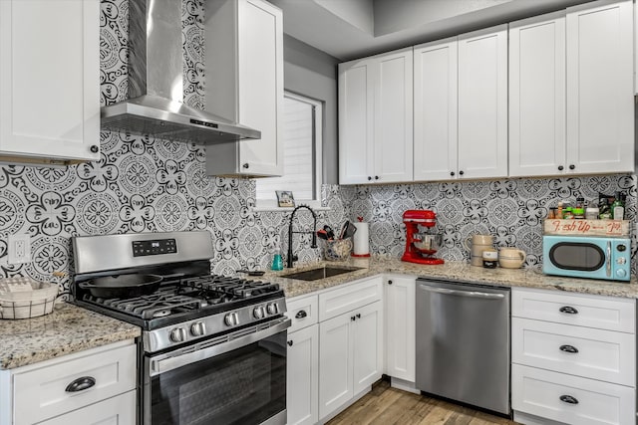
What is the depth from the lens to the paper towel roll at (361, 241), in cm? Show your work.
Edge pixels: (361, 221), (361, 256)
True size across the line of sight ≈ 30.2 cm
Size in pixels = 256 - 221 = 35 px
Focal length ≈ 440 px
Distance = focal length * true size / size in pixels = 440 * 30.2 / 35 = 379.7 cm
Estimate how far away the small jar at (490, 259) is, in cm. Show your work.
Edge pixels: (490, 249), (490, 268)
True size across the line of sight ≈ 13.4 cm
Size in pixels = 268 - 249 = 19 px
Distance = focal length * true size / size in pixels = 440 * 13.4 / 19 = 310.3 cm
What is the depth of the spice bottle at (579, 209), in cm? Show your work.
Edge pixels: (578, 197), (578, 218)
True size across the line of sight ≈ 13.6 cm
Size in pixels = 218 - 197 = 21 px
Distance = focal length * true size / size in pixels = 440 * 13.6 / 21 = 285.0 cm
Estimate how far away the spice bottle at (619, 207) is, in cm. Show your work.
Edge pixels: (618, 191), (617, 220)
True size across the line of sight ≈ 17.4 cm
Size in pixels = sqrt((618 - 617)^2 + (220 - 191)^2) = 29 px
Distance = focal length * true size / size in pixels = 440 * 17.4 / 29 = 264.0 cm
